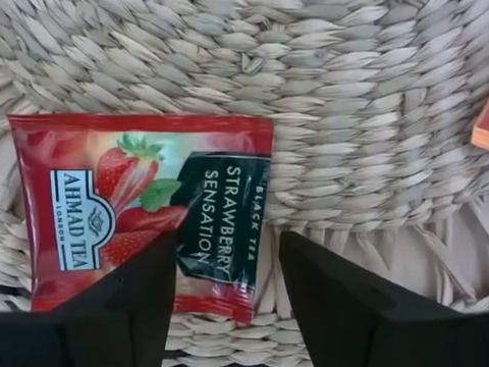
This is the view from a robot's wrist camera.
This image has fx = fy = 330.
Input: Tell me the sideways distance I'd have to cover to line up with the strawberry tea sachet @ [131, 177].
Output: 30 millimetres to the left
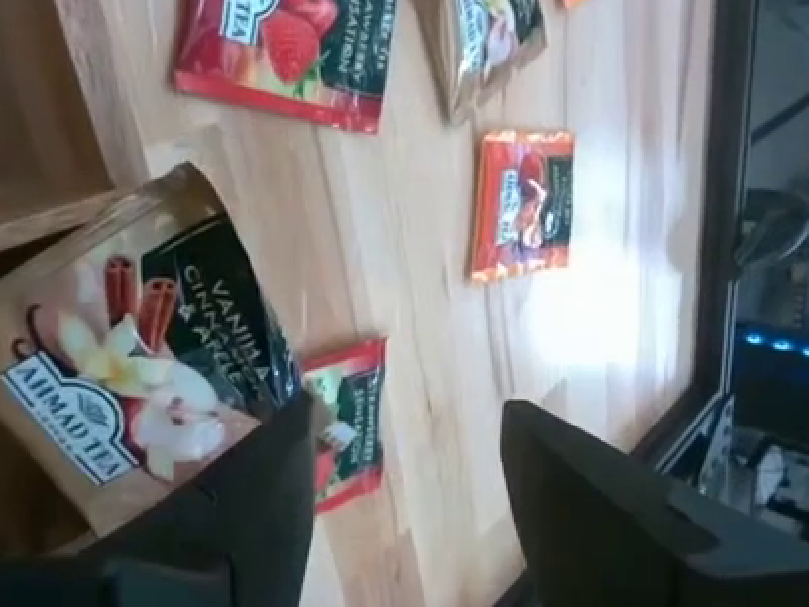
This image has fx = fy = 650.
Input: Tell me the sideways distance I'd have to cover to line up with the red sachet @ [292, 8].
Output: 28 millimetres to the left
